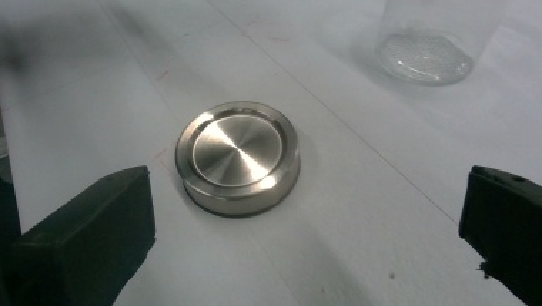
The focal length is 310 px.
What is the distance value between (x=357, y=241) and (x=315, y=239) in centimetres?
2.2

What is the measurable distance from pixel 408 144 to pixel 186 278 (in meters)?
0.15

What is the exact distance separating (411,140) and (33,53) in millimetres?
321

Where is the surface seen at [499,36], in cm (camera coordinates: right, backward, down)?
(18.8, -25.0, -9.6)

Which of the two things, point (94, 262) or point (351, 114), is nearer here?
point (94, 262)

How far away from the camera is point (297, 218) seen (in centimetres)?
17.1

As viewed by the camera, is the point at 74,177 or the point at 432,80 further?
the point at 432,80

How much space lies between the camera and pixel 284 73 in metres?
0.24

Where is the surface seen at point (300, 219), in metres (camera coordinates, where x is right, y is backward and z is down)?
(0.016, -0.170, 0.037)

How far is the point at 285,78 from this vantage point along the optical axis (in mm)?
239

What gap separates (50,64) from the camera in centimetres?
26.7

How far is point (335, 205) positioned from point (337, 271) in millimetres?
36

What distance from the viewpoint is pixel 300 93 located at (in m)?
0.23

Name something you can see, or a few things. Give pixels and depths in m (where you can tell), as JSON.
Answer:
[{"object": "round brushed-metal lid", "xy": [237, 157], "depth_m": 0.176}, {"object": "open clear glass jar", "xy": [432, 37]}]

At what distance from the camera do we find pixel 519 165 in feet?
0.59

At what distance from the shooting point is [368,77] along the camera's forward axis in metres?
0.23

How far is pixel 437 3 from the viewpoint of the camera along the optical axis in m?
0.20

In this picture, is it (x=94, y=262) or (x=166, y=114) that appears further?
(x=166, y=114)
